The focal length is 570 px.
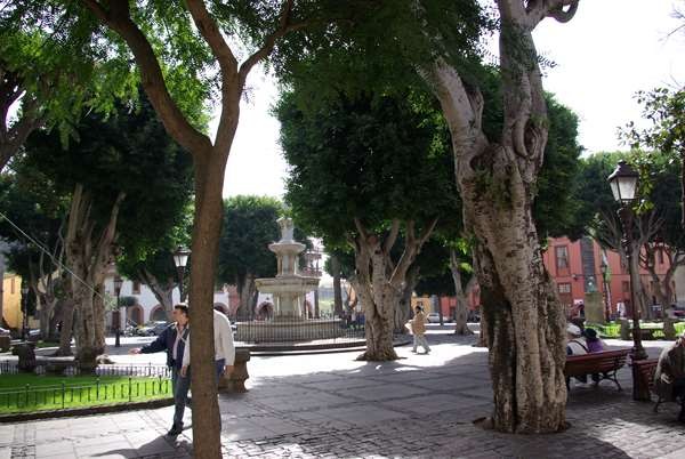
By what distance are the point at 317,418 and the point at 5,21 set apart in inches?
249

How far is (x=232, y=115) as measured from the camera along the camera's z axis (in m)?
4.47

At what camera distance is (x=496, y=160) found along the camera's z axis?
7168 millimetres

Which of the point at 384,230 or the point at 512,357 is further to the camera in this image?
the point at 384,230

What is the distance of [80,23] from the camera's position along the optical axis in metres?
5.85

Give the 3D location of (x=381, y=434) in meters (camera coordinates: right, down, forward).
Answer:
(0.50, 2.58, 7.22)

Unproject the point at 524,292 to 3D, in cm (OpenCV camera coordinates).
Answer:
(223, 78, 702)

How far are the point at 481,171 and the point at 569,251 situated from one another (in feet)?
186

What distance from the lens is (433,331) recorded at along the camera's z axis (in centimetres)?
4025

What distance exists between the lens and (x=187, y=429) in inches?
301

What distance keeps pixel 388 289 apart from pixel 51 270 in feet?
78.4

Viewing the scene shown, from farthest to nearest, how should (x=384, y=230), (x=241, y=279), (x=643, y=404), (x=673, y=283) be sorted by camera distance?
(x=673, y=283) → (x=241, y=279) → (x=384, y=230) → (x=643, y=404)

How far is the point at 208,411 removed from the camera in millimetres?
4043

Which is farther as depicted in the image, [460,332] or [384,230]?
[460,332]

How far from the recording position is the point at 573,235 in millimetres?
35812

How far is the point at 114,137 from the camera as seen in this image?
1759cm

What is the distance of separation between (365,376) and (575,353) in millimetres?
5002

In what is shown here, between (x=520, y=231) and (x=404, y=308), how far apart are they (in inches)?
1253

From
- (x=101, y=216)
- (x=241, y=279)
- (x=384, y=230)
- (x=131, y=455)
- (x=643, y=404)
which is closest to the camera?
(x=131, y=455)

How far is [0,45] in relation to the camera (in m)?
6.45

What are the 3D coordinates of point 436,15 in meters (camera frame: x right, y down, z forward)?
(0.90, -2.05, 5.48)

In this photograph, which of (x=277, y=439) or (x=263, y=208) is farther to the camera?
(x=263, y=208)

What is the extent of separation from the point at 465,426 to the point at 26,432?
5.94 m
